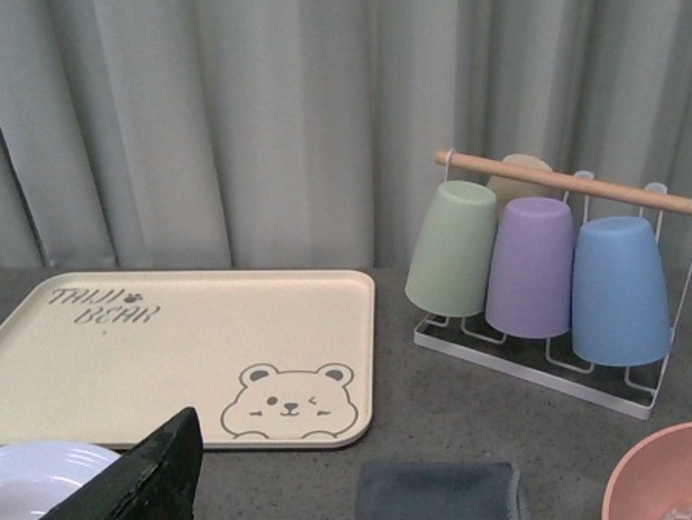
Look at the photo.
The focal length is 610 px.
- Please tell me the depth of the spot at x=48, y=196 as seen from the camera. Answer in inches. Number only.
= 28.4
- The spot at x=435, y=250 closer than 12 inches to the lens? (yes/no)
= No.
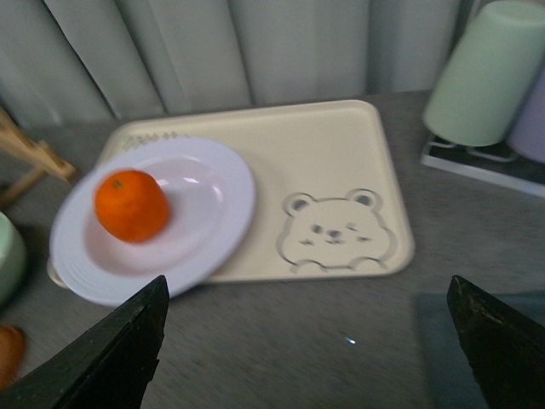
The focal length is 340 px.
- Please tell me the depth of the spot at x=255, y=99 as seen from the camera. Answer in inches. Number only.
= 20.8
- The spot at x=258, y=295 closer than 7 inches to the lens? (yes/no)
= No.
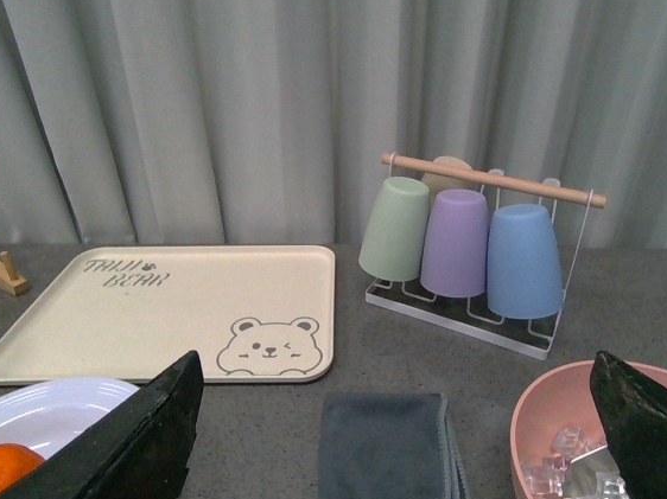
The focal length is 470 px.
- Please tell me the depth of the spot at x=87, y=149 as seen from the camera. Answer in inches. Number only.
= 26.4
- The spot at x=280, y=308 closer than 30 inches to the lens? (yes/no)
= Yes.
